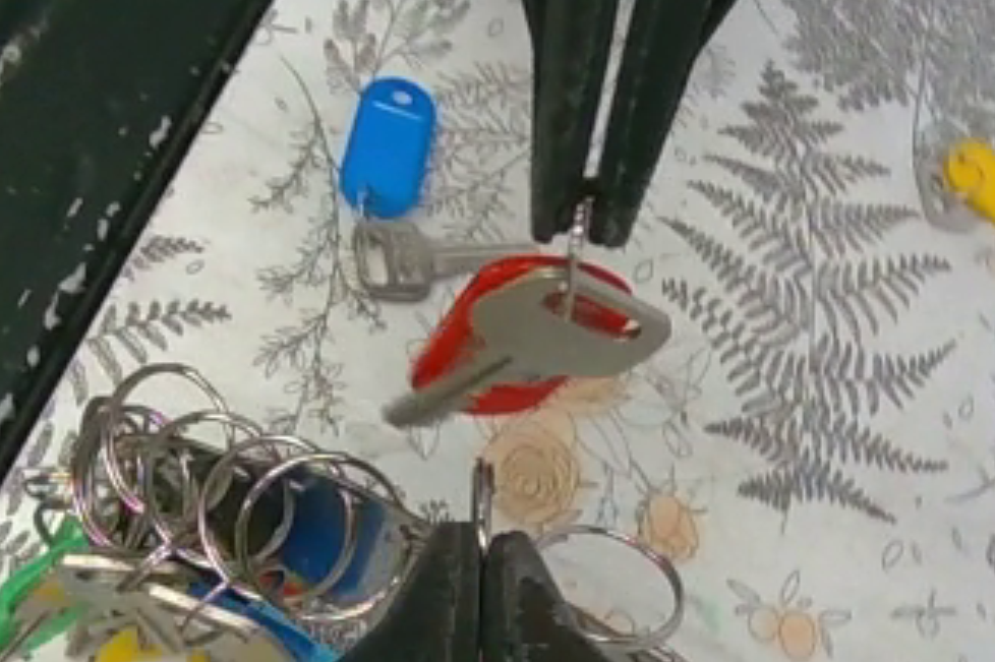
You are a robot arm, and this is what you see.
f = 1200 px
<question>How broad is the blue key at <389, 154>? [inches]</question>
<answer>1 inch.</answer>
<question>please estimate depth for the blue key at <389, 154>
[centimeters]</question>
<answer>33 centimeters.</answer>
